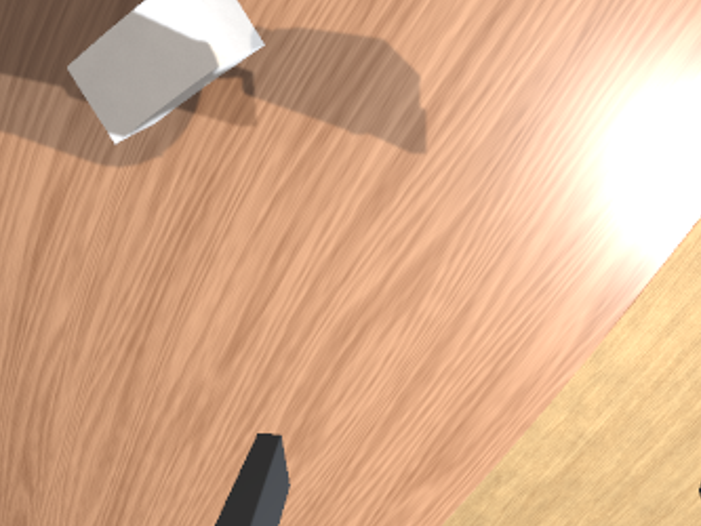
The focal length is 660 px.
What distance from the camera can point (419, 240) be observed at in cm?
26.7

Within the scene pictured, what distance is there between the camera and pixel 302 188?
0.265 metres

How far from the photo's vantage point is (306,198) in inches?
10.51

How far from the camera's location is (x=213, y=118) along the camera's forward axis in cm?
25.9

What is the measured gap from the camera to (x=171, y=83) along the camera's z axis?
0.217m

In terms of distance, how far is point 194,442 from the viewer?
1.074ft

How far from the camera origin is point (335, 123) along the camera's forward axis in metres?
0.253

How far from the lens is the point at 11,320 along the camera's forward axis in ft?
1.030

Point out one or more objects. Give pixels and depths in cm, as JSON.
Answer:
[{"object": "block", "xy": [165, 53], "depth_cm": 21.3}]

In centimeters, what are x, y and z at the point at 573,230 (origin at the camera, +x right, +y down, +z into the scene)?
(9.0, -1.4, 25.6)
